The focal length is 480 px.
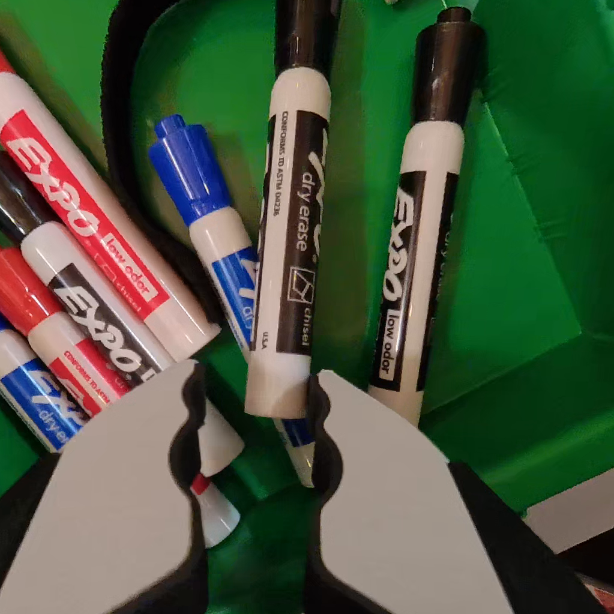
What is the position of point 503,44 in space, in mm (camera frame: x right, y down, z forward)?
(50, -66, 152)

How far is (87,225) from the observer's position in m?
0.14

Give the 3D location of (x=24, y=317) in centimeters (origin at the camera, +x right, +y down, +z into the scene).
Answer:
(-8.9, 0.5, 14.6)

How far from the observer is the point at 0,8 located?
157 mm

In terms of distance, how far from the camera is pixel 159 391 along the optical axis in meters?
0.11

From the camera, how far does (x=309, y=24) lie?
0.14 m

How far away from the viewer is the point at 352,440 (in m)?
0.10

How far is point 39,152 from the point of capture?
14.2 cm

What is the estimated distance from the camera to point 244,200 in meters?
0.16

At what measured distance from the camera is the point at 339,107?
0.17 m

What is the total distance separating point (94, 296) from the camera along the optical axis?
0.14 metres
